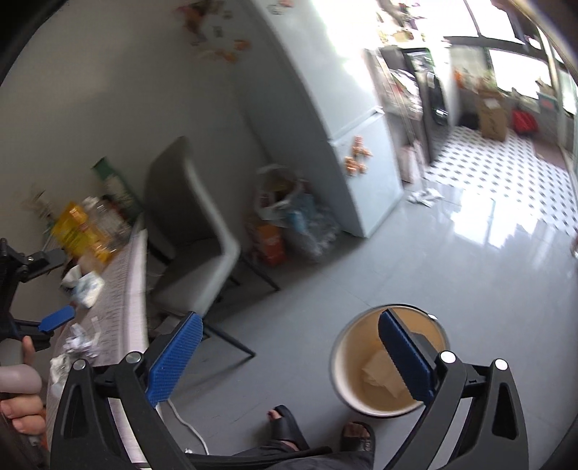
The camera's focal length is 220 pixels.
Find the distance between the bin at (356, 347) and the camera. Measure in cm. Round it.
47
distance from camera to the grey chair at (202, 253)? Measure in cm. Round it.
92
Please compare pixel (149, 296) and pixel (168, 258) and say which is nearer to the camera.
pixel (149, 296)
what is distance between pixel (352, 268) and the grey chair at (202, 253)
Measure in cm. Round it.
71
